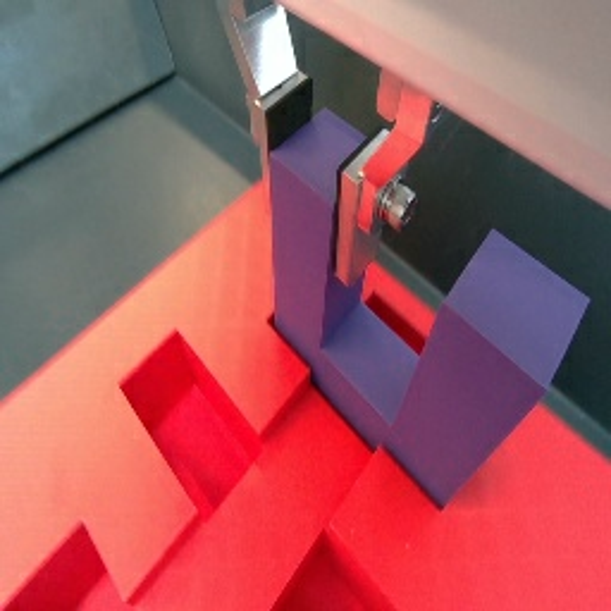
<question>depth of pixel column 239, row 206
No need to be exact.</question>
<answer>~23 centimeters</answer>
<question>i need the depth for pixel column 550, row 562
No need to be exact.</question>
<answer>~14 centimeters</answer>
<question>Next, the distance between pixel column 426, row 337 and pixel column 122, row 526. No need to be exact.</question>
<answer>~15 centimeters</answer>
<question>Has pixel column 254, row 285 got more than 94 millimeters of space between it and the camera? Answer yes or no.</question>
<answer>yes</answer>
